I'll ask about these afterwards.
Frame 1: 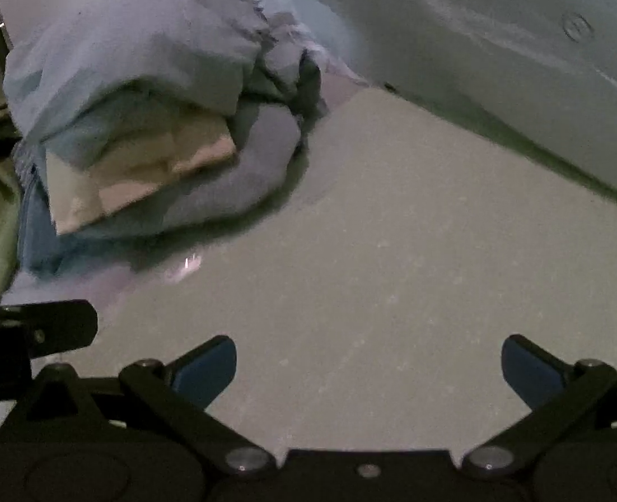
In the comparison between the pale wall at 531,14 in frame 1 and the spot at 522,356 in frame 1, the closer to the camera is the spot at 522,356 in frame 1.
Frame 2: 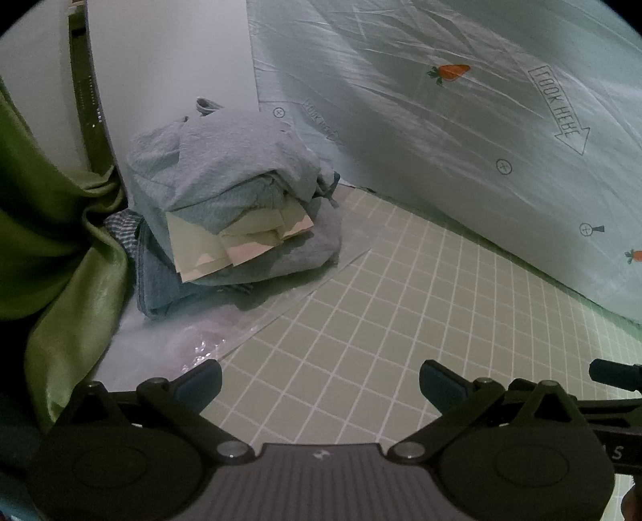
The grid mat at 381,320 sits 15.2 inches from the camera.
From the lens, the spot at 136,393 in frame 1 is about 3.1 inches away.
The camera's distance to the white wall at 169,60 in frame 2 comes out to 15.2 inches.
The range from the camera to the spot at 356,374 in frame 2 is 13.0 inches.
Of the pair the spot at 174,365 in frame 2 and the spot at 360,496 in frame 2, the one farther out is the spot at 174,365 in frame 2.
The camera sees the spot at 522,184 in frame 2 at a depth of 15.6 inches.
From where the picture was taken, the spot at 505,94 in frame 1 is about 15.6 inches away.
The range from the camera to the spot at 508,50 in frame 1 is 13.5 inches.
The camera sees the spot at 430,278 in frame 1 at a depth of 13.2 inches.
